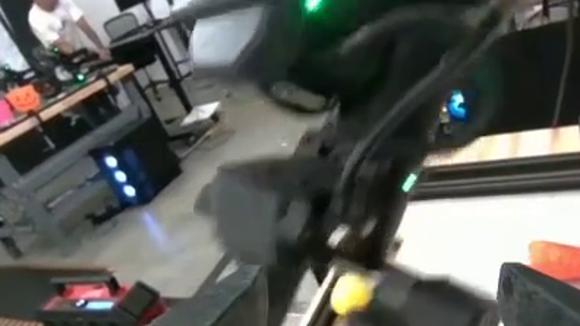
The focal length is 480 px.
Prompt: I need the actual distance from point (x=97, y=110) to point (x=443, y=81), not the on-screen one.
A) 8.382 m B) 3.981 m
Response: B

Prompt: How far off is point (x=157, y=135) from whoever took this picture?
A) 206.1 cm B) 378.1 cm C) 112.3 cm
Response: B

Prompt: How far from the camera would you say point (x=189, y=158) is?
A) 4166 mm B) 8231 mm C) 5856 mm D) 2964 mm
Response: A

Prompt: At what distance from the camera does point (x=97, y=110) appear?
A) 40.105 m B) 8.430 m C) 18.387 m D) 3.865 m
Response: D

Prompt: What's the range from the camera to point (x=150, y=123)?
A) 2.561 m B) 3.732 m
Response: B

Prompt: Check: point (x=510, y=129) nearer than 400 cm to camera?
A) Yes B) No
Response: A

